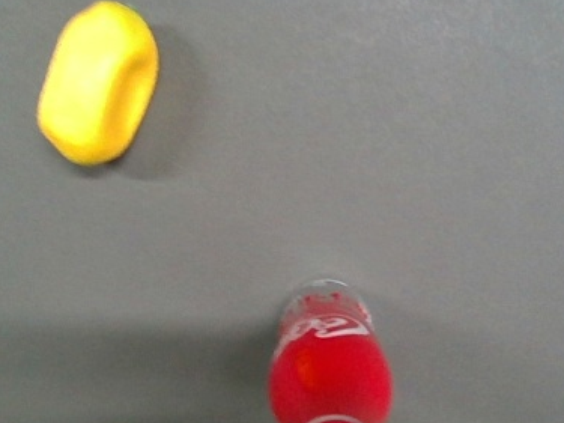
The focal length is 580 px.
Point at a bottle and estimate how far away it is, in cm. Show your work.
Pixel: (330, 383)
Endpoints: (271, 403), (390, 403)
Span in the image = 390 - 271 = 119 px
Actual span: about 4.5 cm
Depth = focal length * actual span / span in the image = 580 * 4.5 / 119 = 21.9 cm
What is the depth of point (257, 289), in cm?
34.1
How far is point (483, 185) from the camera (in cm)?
33.2
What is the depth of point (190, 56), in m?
0.317
